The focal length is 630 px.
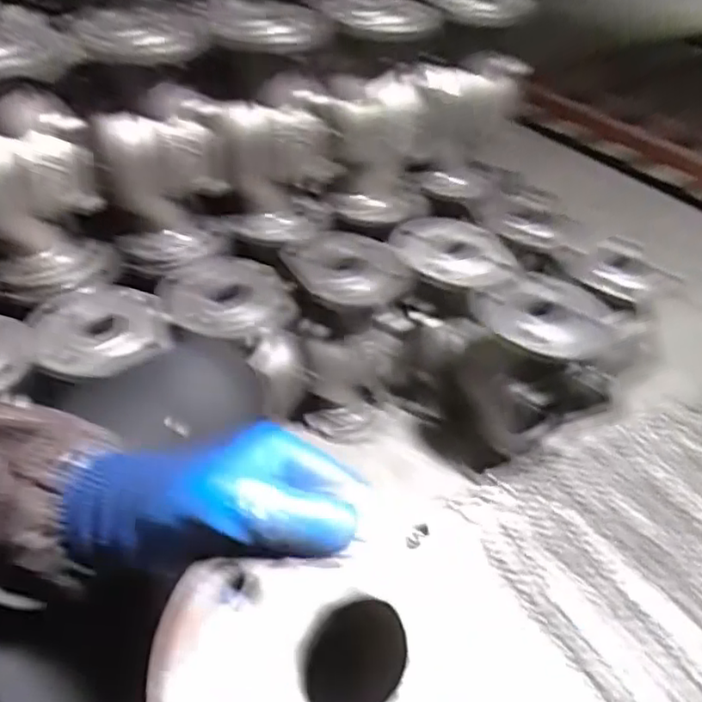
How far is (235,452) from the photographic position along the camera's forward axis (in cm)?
30.6

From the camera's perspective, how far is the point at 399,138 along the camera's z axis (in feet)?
2.741

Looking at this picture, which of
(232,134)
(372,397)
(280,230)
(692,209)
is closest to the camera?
(232,134)

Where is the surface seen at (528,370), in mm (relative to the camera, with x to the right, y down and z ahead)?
(223, 24, 797)

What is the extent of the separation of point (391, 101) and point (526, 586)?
1.862ft

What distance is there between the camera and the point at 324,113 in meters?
0.766

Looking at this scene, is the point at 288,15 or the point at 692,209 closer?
the point at 288,15

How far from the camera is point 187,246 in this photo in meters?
0.836

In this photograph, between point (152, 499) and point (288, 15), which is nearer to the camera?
point (152, 499)

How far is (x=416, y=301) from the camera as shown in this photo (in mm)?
886

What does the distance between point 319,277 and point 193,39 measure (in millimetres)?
309

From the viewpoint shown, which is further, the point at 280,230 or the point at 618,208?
the point at 618,208

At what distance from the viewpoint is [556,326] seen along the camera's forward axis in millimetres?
755

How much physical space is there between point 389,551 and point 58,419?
0.184m

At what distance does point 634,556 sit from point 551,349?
23.6cm

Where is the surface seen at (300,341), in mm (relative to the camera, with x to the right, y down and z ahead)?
(-70, -14, 887)

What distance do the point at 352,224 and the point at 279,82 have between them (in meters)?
0.231

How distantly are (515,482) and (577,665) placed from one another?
0.618 feet

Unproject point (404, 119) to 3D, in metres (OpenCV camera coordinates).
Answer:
(0.068, -0.295, 0.806)

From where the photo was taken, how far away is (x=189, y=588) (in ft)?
0.938

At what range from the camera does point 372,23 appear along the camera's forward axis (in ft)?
2.286

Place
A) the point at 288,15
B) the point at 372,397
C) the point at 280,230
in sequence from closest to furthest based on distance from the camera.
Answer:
1. the point at 288,15
2. the point at 280,230
3. the point at 372,397

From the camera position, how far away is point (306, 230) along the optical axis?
2.876 feet
